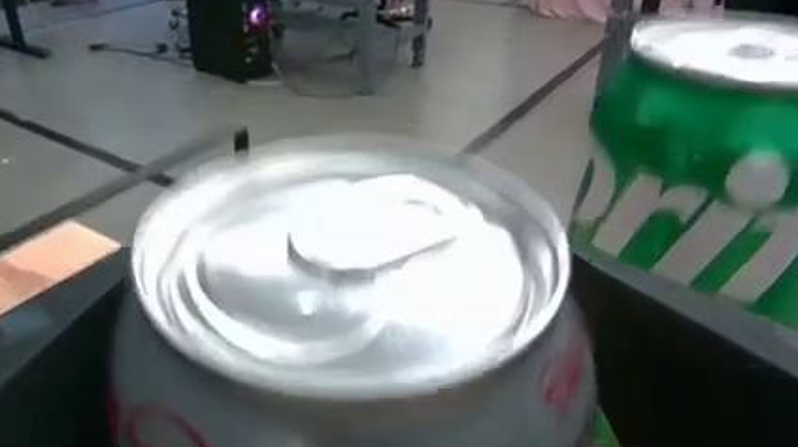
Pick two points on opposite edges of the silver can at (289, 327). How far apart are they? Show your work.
Physical size ≈ 6.2 cm
Edges: (117, 327), (583, 327)
Apparent size = 583 - 117 = 466 px
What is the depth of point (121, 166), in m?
2.488
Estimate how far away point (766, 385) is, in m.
0.064
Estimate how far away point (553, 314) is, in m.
0.075
